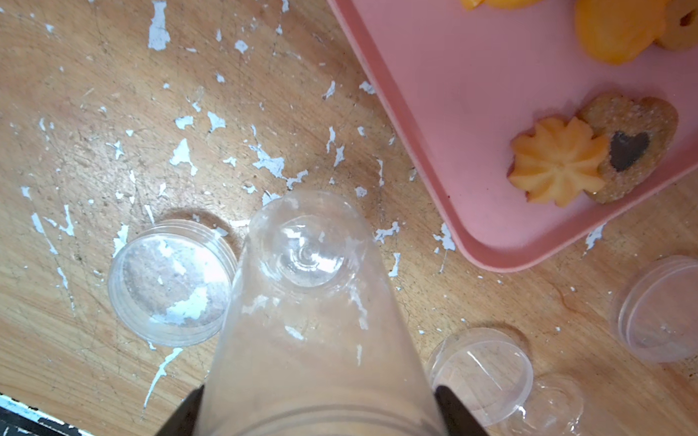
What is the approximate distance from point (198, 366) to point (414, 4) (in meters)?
0.222

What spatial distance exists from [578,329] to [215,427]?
242 millimetres

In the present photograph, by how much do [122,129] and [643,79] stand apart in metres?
0.263

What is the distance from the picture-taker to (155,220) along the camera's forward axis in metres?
0.172

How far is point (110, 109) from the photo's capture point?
0.153 meters

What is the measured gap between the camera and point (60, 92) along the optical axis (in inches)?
5.82

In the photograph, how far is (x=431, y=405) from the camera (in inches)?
3.42

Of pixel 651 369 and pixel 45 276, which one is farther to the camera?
pixel 651 369

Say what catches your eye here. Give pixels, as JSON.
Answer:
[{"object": "empty jar", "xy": [304, 260]}]

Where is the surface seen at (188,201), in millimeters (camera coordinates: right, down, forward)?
(-86, -8, 172)

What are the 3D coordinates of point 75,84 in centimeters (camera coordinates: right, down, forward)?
(-13.0, -5.9, 14.8)

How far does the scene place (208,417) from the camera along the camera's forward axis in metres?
0.071

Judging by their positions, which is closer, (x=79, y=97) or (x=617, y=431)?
(x=79, y=97)

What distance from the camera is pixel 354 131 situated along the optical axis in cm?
17.3

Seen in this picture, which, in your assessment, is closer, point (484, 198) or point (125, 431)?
point (484, 198)

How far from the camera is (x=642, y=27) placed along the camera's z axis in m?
0.154

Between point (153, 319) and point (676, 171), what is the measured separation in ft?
0.976

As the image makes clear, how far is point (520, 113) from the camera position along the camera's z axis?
0.179m
